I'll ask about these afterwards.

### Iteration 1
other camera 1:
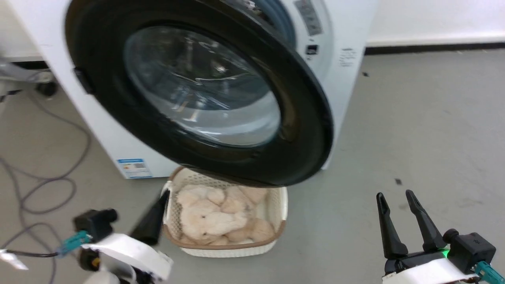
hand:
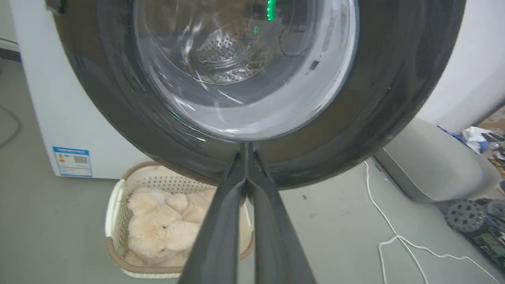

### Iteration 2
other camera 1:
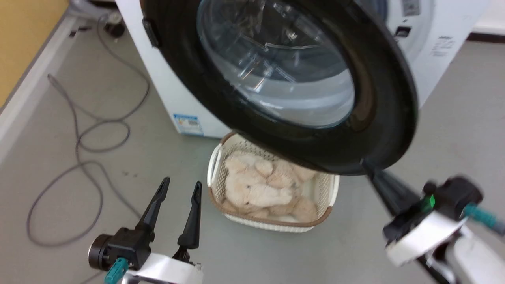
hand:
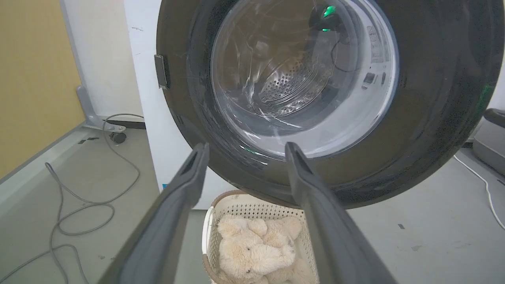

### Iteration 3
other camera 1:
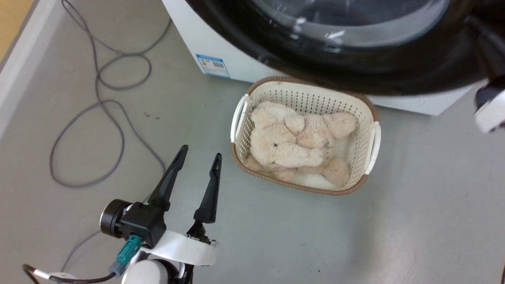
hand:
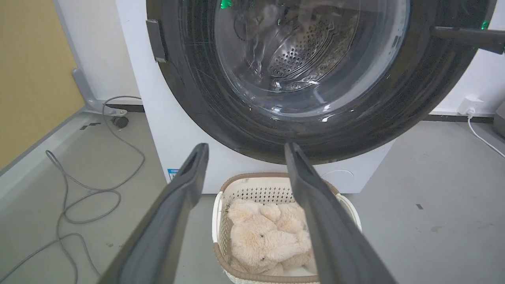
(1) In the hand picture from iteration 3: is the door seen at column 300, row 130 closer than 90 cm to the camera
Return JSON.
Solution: {"value": true}
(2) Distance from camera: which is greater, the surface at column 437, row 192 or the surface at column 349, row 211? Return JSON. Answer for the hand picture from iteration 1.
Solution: {"value": "surface at column 437, row 192"}
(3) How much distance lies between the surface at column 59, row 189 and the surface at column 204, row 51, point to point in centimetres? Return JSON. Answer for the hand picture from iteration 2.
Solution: {"value_cm": 76.4}
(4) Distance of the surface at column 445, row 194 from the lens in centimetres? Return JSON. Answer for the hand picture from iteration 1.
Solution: {"value_cm": 110.0}
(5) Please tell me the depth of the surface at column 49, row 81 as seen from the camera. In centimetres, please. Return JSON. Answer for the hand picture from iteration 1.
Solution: {"value_cm": 30.4}
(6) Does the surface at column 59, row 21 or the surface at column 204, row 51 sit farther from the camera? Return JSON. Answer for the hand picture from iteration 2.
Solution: {"value": "surface at column 59, row 21"}
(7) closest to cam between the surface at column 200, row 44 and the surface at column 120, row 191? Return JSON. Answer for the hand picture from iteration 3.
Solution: {"value": "surface at column 200, row 44"}
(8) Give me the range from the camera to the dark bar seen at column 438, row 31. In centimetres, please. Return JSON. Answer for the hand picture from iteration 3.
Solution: {"value_cm": 29.5}
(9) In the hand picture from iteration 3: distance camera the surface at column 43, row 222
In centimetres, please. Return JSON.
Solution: {"value_cm": 52.0}
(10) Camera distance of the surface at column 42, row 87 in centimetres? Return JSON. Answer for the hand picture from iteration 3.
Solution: {"value_cm": 67.0}
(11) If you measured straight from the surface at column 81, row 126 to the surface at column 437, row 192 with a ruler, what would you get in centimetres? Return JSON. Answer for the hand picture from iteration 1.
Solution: {"value_cm": 165.8}
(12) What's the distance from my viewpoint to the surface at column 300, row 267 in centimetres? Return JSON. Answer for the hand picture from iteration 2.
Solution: {"value_cm": 47.6}
